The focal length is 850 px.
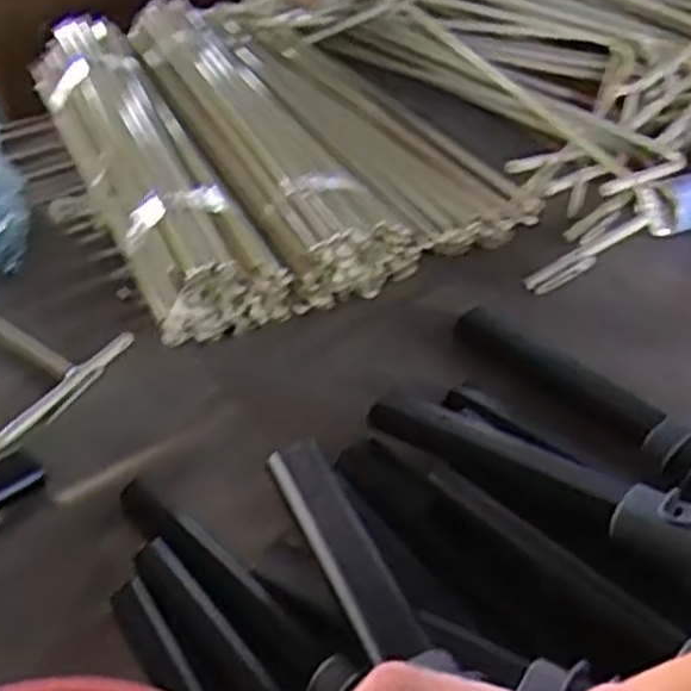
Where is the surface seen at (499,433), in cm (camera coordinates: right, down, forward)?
(13.4, 7.6, 73.7)

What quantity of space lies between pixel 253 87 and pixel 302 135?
0.452ft

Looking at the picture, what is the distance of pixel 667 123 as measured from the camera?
1151 millimetres

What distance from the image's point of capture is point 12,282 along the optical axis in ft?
3.19

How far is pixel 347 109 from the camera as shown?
1.18 m

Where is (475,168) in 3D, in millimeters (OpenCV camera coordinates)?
(169, -229, 1094)

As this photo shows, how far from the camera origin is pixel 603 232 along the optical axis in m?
1.00

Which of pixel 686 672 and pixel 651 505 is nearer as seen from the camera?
pixel 686 672

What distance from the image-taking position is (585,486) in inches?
26.22

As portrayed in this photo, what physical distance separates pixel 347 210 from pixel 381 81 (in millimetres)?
435

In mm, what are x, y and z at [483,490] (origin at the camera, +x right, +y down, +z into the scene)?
(111, 116, 684)

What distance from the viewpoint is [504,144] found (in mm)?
1143

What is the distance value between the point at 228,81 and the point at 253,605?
30.28 inches

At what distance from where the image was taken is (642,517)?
629 mm

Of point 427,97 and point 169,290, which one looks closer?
point 169,290

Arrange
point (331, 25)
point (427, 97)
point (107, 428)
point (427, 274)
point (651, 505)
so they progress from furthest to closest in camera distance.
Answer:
point (331, 25) → point (427, 97) → point (427, 274) → point (107, 428) → point (651, 505)

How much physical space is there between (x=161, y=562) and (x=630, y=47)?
100.8cm

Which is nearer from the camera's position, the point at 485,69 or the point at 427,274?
the point at 427,274

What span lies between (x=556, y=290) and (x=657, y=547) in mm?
414

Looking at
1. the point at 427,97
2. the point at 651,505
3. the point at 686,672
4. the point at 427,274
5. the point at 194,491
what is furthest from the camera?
the point at 427,97

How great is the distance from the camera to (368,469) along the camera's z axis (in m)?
0.77

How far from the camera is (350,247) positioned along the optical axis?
2.981 feet

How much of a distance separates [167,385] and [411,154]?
0.45 m
